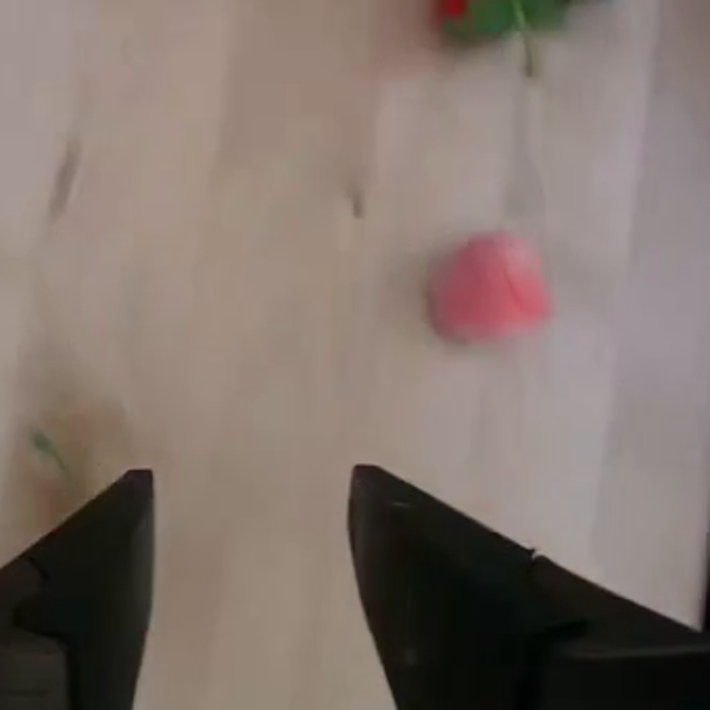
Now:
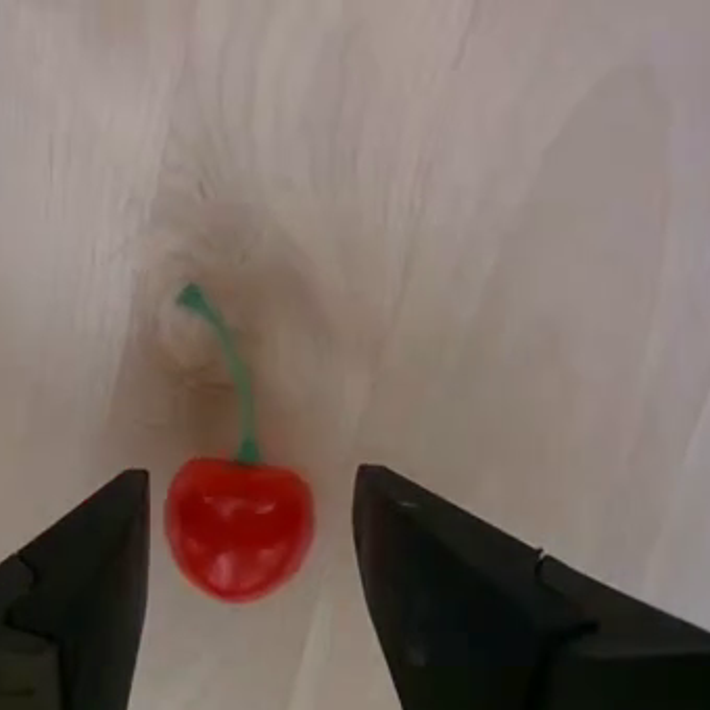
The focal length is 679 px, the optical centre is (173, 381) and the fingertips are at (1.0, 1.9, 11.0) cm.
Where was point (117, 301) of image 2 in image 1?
[3, 435]
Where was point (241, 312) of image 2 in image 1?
[74, 450]
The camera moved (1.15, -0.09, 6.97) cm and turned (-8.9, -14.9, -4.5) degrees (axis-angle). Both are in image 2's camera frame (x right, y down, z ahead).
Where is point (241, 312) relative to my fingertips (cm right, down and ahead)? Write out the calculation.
In image 1: (74, 450)
Lens distortion: small, but there's too little parallax to triangulate reliably
Estimated depth ≈ 11.9 cm
Right of the camera = (x - centre x) · depth / focal length = (241 - 173) · 11.9 / 679 = 1.2 cm
Down from the camera = (y - centre y) · depth / focal length = (312 - 381) · 11.9 / 679 = -1.2 cm
Offset = (right, down, depth) - fingertips = (1.2, -1.2, 11.9) - (1.0, 1.9, 11.0) = (0.2, -3.1, 0.9) cm
Would the fingertips close on that exact spot? no
